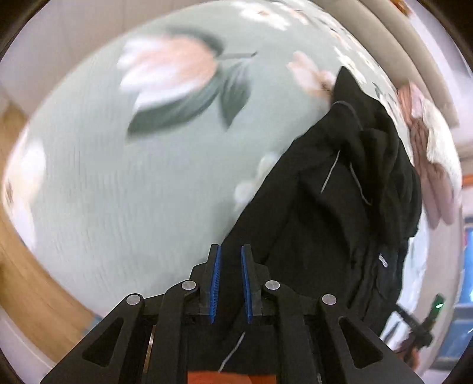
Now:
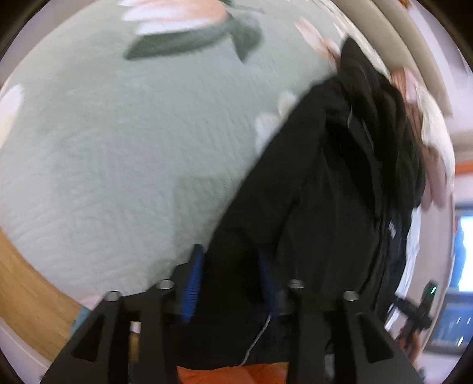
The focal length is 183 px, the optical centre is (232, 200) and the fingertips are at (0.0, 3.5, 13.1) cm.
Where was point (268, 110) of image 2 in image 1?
[248, 176]
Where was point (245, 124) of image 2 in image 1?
[225, 194]
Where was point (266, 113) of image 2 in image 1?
[246, 180]
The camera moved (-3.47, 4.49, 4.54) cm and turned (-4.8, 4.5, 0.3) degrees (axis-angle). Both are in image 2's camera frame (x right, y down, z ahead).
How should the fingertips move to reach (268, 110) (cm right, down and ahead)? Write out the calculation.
Same point in image 1: (248, 176)
Lens distortion: too large to triangulate
Estimated depth ≈ 16.8 cm
Right of the camera ≈ 3.7 cm
Down from the camera ≈ -9.1 cm
From the fingertips = (right, down, depth) - fingertips = (3.7, -9.1, 16.8) - (0.0, 3.5, 13.1) = (3.7, -12.6, 3.7) cm
If I closed now, would that point be between the fingertips? no
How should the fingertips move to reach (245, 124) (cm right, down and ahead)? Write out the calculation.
Same point in image 1: (225, 194)
Lens distortion: too large to triangulate
Estimated depth ≈ 15.5 cm
Right of the camera ≈ 1.1 cm
Down from the camera ≈ -6.9 cm
From the fingertips = (right, down, depth) - fingertips = (1.1, -6.9, 15.5) - (0.0, 3.5, 13.1) = (1.1, -10.4, 2.4) cm
If I closed now, would that point be between the fingertips? no
